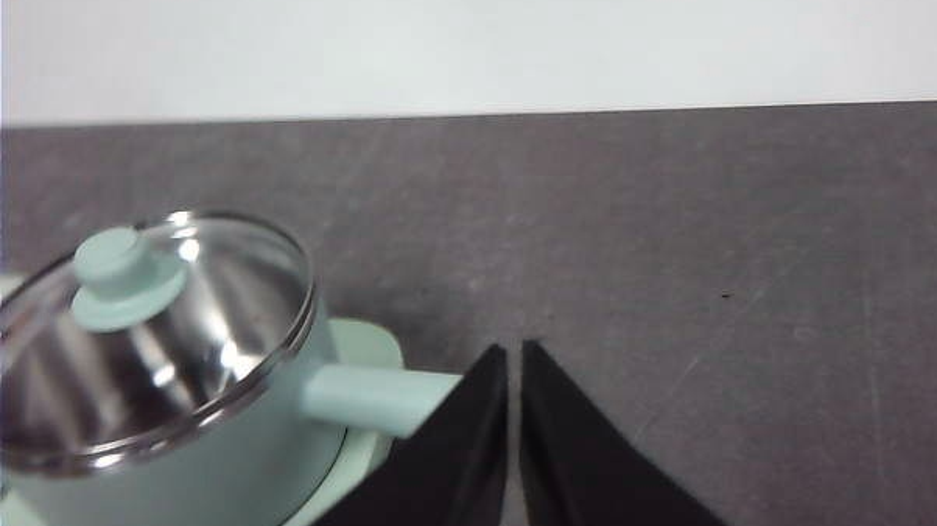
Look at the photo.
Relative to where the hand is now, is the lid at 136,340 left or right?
Left, judging by the image.

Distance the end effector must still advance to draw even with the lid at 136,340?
The lid at 136,340 is 213 millimetres ahead.

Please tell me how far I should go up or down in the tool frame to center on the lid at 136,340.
You'd move 130 millimetres down.

